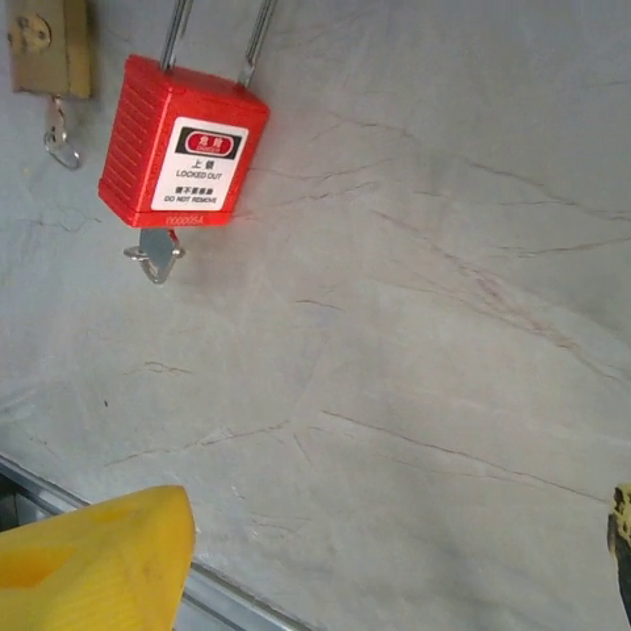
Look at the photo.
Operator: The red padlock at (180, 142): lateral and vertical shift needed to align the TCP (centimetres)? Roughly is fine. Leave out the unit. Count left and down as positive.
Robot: 6, -5
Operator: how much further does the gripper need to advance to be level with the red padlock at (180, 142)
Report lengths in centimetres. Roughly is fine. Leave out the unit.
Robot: 9
